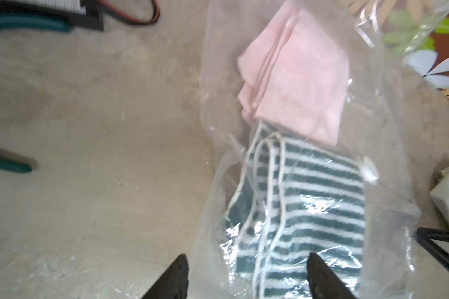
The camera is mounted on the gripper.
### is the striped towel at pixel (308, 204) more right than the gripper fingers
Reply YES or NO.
YES.

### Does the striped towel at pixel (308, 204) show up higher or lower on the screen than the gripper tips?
Higher.

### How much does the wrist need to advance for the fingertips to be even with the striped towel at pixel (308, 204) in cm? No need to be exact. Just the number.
11

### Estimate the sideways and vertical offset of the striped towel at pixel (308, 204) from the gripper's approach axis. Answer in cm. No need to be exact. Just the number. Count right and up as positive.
7, -6

